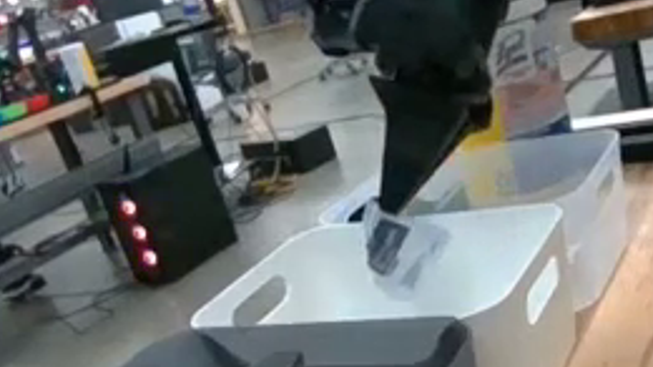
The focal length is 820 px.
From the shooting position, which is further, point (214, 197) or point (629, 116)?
point (214, 197)

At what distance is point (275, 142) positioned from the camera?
4.723m

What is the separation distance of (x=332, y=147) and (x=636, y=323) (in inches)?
171.43

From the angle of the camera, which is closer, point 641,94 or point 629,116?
point 629,116

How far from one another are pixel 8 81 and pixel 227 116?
76.33 inches

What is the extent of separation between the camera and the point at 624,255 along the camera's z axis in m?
0.566

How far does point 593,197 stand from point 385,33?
18.6 cm

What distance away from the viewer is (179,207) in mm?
3658

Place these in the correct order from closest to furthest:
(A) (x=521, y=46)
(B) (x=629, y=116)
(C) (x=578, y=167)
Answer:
(C) (x=578, y=167), (A) (x=521, y=46), (B) (x=629, y=116)

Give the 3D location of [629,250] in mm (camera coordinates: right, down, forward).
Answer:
(221, 48, 567)

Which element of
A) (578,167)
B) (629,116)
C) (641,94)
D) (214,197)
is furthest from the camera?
(214,197)

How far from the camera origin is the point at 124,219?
3606 millimetres

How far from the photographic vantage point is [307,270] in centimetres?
55.9

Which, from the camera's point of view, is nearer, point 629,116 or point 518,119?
point 518,119

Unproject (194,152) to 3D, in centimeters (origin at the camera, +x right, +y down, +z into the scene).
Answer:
(-55.4, -12.8, 370.8)

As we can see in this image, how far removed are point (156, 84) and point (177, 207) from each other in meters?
0.570

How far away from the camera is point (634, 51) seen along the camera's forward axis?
5.900 ft

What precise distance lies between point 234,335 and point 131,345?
2769 millimetres

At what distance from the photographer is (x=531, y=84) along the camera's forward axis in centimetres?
67.9

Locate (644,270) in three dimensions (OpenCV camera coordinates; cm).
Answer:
(21.9, 5.9, 53.3)

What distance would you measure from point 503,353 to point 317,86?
5.852 meters

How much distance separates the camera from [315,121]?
5.406 m

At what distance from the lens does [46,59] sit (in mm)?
3717
